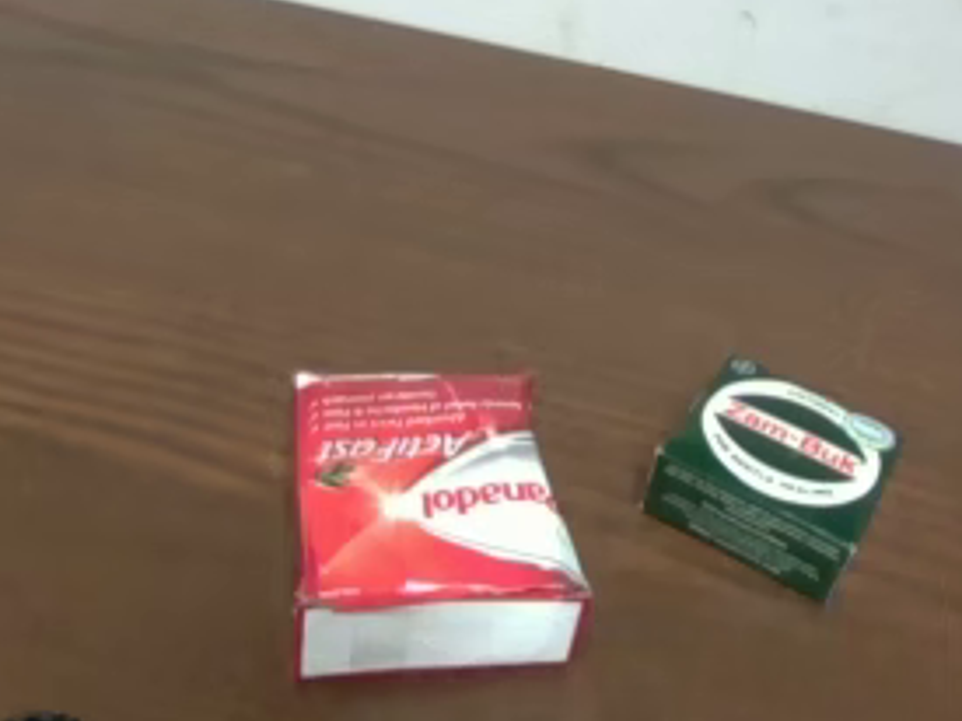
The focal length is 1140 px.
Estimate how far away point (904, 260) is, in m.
0.499
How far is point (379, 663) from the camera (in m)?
0.277
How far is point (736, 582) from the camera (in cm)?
33.0
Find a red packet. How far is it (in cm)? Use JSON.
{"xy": [442, 582], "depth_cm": 26.7}
